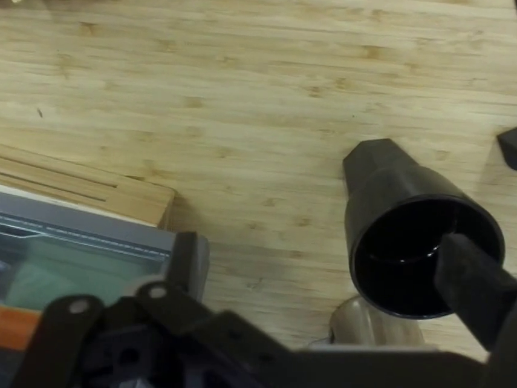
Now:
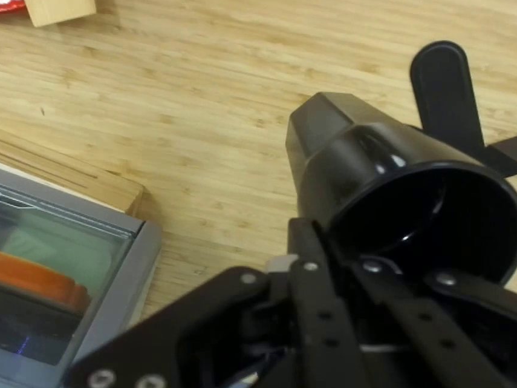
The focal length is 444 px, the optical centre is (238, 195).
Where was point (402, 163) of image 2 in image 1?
moved
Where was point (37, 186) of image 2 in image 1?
[42, 207]
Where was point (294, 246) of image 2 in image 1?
on the gripper
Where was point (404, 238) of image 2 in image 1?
moved
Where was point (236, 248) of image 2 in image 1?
[295, 252]
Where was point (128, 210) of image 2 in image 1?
[160, 223]
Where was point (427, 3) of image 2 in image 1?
out of view
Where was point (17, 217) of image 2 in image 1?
[24, 248]
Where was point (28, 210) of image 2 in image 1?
[34, 238]
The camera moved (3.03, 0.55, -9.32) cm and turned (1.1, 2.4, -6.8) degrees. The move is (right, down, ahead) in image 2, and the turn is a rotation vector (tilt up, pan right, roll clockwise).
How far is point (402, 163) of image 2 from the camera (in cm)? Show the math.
Same point in image 1: it moved, so can't triangulate
Depth by eye ~ 14.7 cm
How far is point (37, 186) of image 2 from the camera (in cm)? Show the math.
Same point in image 1: (42, 207)
Lens distortion: small
With the camera's turn undone = (42, 207) rotated by (-1.1, -2.4, 6.8) degrees = (19, 191)
Parallax in x = 19 - 37 = -18 px
Pixels from centre = 19 - 238 = -219 px
Depth = (focal length * move right - pixels from centre * move ahead) / parallax = (444 * 3.03 - (-219) * (-9.32)) / (-18) = (1345.32 - 2041.08) / (-18) = -695.76 / (-18) = 38.7 cm
